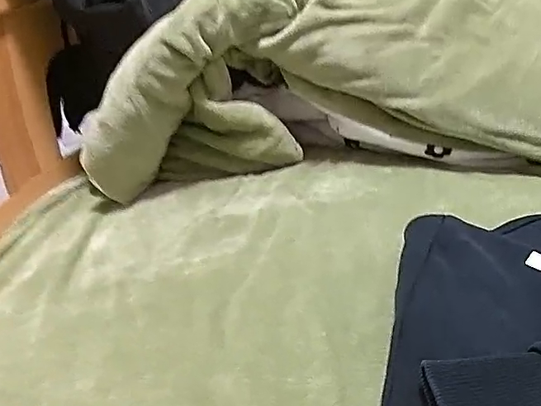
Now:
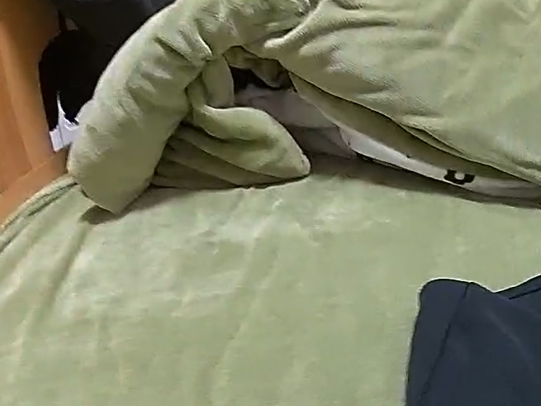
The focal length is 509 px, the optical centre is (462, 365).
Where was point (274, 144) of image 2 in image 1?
[270, 133]
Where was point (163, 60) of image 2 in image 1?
[168, 60]
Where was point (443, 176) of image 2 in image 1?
[423, 151]
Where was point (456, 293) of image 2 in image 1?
[435, 223]
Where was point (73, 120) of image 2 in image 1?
[77, 129]
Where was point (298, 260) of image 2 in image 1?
[297, 224]
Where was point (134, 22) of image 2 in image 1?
[137, 30]
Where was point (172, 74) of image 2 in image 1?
[176, 72]
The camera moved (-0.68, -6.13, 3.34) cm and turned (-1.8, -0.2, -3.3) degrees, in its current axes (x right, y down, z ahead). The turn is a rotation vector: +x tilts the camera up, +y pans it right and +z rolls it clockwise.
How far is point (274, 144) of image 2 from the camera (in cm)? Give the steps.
In image 1: (270, 133)
Lens distortion: too large to triangulate
Estimated depth ~ 44.8 cm
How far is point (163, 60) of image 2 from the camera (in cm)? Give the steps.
In image 1: (168, 60)
Lens distortion: too large to triangulate
Estimated depth ~ 33.5 cm
